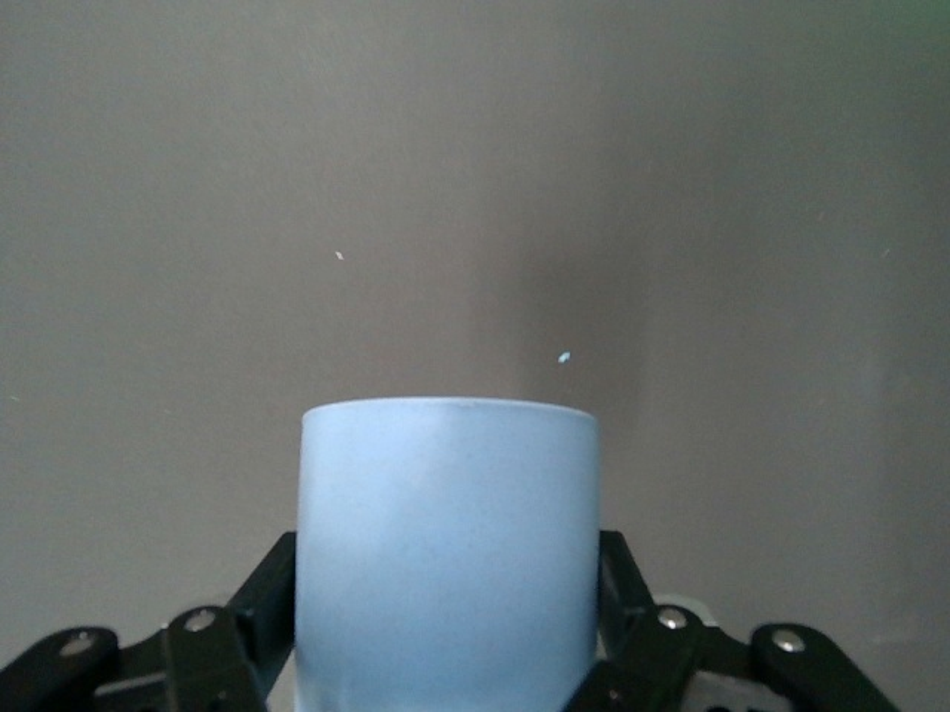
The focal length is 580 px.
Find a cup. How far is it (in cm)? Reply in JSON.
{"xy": [450, 511], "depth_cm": 10.7}
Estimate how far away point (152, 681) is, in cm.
10.1
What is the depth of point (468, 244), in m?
0.36
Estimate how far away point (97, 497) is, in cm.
33.6
